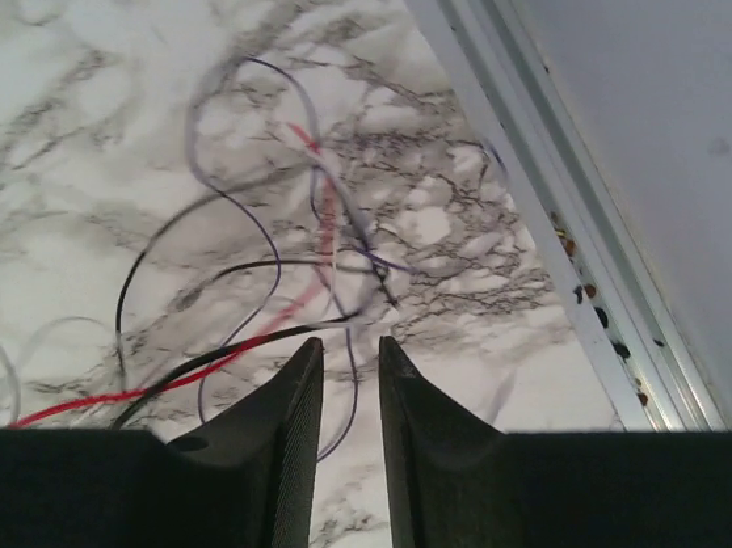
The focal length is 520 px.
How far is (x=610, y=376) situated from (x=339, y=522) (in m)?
0.182

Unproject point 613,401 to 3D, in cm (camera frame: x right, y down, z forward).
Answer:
(14.6, 7.6, 30.3)

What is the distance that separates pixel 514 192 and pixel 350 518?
0.214 metres

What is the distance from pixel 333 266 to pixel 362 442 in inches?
4.07

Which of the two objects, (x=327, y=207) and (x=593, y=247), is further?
(x=593, y=247)

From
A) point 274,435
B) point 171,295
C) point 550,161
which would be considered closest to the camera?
point 274,435

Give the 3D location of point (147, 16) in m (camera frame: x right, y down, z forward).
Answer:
(-0.130, -0.153, 0.306)

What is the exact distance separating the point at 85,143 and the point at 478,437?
306mm

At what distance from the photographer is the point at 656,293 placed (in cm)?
34.1

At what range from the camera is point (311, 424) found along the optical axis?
0.103m

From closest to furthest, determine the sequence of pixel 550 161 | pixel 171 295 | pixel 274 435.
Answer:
pixel 274 435 → pixel 171 295 → pixel 550 161

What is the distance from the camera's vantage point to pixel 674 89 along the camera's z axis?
0.264 metres

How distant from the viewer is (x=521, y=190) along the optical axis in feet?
1.015

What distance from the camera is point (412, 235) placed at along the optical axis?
303 mm

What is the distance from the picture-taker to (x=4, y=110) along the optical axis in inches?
11.83

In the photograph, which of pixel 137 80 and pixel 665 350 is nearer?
pixel 137 80

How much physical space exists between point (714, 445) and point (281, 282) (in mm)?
276

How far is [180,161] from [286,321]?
11.3 centimetres

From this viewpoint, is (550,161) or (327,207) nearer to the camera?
(327,207)

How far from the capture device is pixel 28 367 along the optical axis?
29.3 cm

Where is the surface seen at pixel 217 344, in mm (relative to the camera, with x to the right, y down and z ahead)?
(-87, 41, 297)

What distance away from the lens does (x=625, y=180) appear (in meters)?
0.339

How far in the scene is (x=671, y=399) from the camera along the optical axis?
1.046 feet
